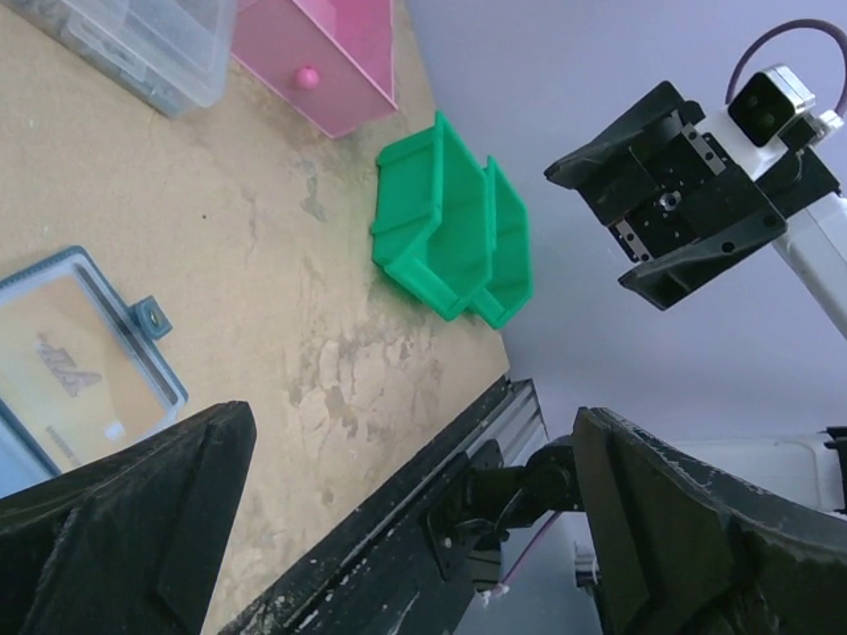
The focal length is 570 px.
State the lateral offset of the tan credit card located at (45, 351) with respect to the gripper tips. Answer in centimeters. Reply in plain English.
Answer: Approximately 17.3 cm to the left.
How far in front of the end effector tip, along its axis, is the tan credit card located at (45, 351)? Answer in centimeters. Reply in plain English.
Answer: 8.2 cm more.
